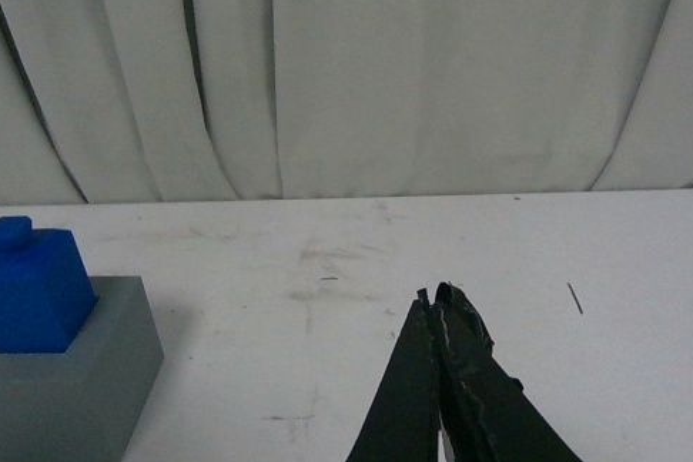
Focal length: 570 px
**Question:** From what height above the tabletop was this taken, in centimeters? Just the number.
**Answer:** 33.0

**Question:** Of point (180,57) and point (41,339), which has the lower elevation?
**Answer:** point (41,339)

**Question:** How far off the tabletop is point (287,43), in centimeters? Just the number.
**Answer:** 18.5

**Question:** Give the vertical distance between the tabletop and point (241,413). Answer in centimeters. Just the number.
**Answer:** 0.0

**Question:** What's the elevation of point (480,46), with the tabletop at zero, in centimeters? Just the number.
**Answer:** 17.5

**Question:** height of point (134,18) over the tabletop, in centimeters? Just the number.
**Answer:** 21.0

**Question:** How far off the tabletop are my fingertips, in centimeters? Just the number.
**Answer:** 25.9

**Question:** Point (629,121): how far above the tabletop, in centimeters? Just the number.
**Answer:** 9.5

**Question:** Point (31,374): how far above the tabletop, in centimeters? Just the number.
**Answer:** 8.0

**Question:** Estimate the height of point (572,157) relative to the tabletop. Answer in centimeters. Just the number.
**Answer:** 5.1

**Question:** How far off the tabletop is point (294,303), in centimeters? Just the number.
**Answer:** 0.0

